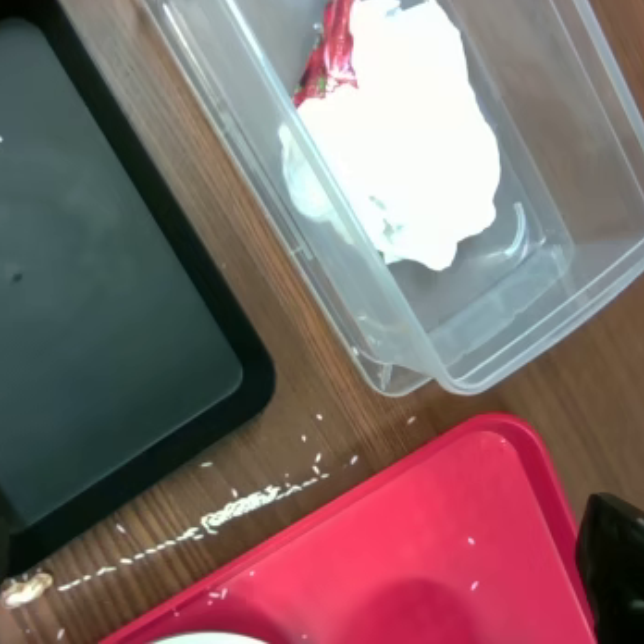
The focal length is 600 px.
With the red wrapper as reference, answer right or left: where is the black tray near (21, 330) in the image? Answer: Left.
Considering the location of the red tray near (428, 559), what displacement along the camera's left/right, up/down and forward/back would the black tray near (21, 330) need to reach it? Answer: Right by 9.5 inches; down by 6.2 inches; forward by 2.8 inches.
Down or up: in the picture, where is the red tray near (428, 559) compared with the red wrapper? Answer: Down.
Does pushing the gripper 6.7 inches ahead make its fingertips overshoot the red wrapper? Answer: No.
